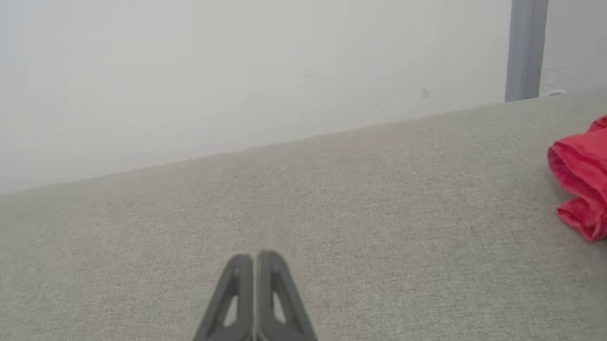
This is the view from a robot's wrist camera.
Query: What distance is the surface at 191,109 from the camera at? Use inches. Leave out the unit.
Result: 26.1
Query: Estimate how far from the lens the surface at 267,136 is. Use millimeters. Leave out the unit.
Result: 691
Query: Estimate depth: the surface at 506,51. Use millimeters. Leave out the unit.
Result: 654
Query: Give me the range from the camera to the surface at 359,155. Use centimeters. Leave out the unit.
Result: 42.6
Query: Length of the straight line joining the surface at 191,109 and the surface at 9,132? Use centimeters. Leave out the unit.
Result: 29.5
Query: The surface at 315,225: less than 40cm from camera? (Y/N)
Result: Y
